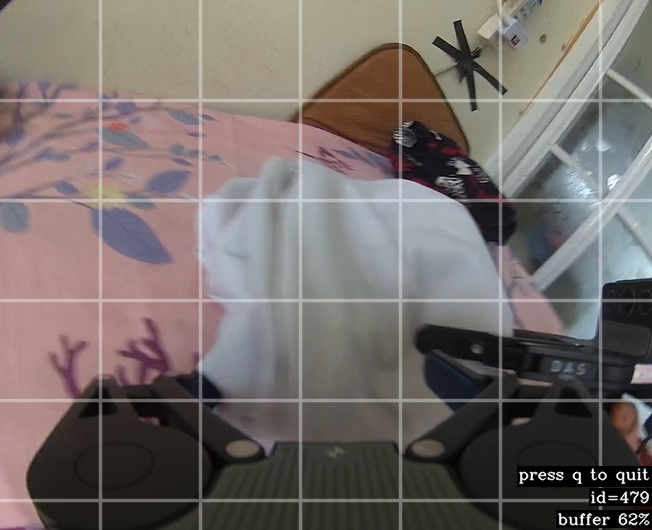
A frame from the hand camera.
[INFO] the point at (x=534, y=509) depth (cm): 3
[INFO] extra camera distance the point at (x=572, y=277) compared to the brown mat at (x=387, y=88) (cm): 7
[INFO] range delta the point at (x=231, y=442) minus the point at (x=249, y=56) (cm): -29
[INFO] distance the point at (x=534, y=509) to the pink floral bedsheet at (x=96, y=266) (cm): 21
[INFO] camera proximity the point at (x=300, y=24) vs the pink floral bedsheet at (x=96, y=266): pink floral bedsheet at (x=96, y=266)
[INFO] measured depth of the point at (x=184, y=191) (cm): 24
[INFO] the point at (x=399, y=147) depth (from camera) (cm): 48
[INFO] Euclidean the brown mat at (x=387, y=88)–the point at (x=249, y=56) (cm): 22
